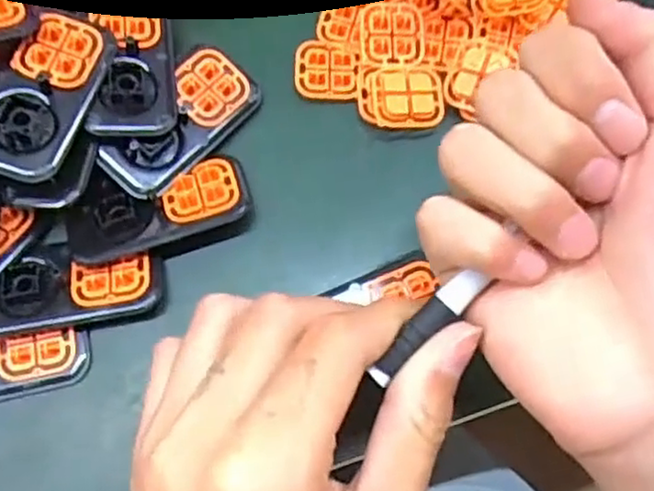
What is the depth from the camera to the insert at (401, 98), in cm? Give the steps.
Opposite edges: (357, 98), (444, 98)
Actual span parallel to the image plane ≈ 3.8 cm
Span in pixels = 444 - 357 = 87 px
Focal length ≈ 680 px
Distance = focal length · actual span / span in pixels = 680 · 3.8 / 87 = 29.7 cm
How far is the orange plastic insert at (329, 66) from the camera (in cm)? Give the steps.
Opposite edges: (293, 70), (356, 70)
Actual span parallel to the image plane ≈ 2.9 cm
Span in pixels = 356 - 293 = 63 px
Distance = focal length · actual span / span in pixels = 680 · 2.9 / 63 = 31.3 cm
